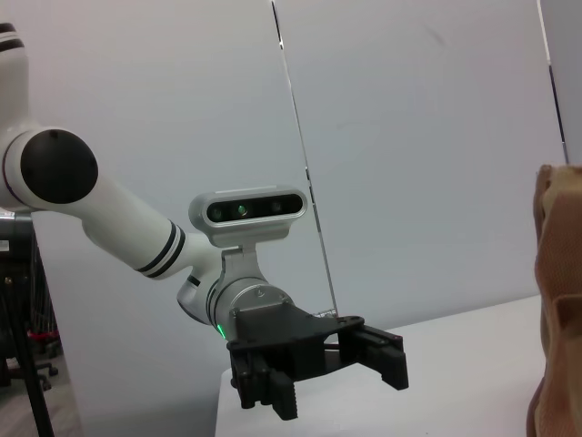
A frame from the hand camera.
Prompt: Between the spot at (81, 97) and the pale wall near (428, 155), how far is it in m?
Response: 0.535

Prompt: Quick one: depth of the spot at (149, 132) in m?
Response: 0.837

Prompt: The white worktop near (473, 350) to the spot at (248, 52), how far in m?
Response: 0.535

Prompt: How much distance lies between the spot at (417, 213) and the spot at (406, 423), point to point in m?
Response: 0.379

